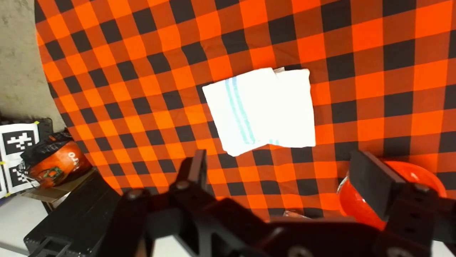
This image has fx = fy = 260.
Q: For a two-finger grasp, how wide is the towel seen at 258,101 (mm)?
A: 187
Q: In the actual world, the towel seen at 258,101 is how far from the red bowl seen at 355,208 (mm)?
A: 297
